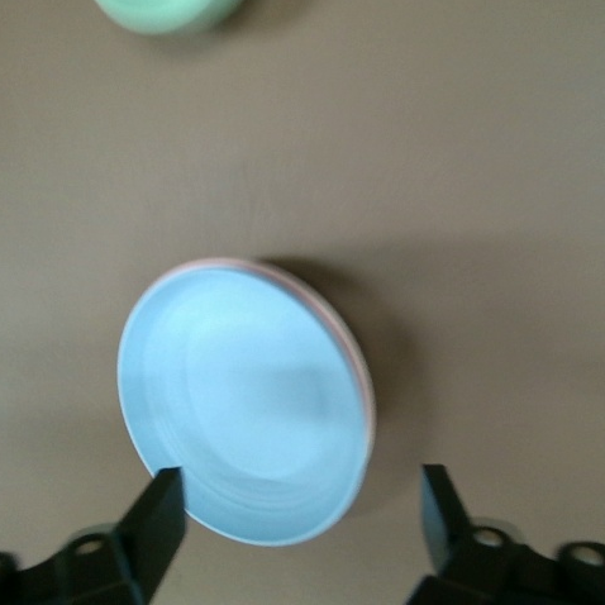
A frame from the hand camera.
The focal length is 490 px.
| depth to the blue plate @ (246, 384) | 0.332m. |
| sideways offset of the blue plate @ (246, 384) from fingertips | Left: 0.048m. |
